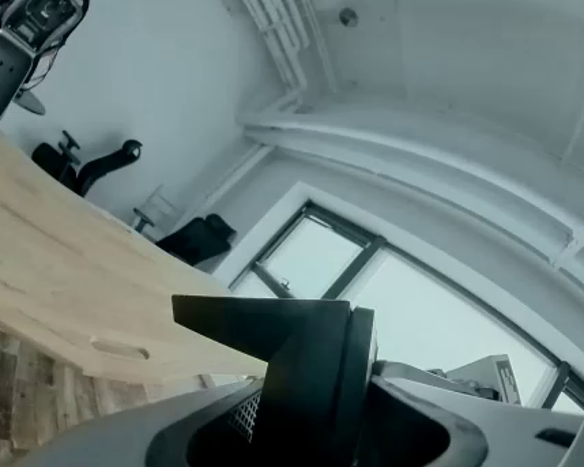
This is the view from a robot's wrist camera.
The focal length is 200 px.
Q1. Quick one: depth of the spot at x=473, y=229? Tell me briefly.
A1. The spot at x=473, y=229 is at a depth of 1.1 metres.

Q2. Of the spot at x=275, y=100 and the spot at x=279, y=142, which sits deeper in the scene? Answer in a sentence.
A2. When the spot at x=275, y=100 and the spot at x=279, y=142 are compared by camera distance, the farther is the spot at x=275, y=100.

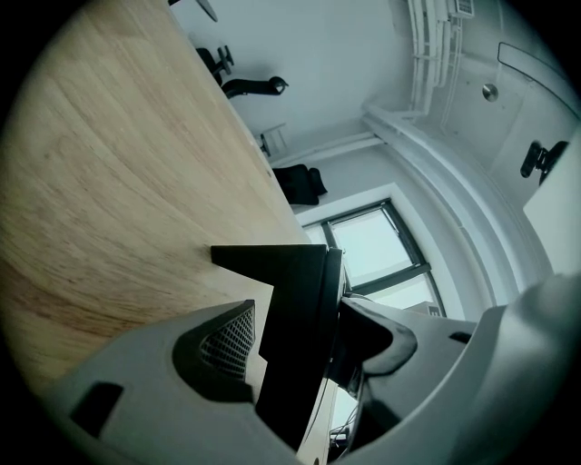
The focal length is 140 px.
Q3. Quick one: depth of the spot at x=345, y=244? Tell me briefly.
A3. The spot at x=345, y=244 is at a depth of 1.5 metres.

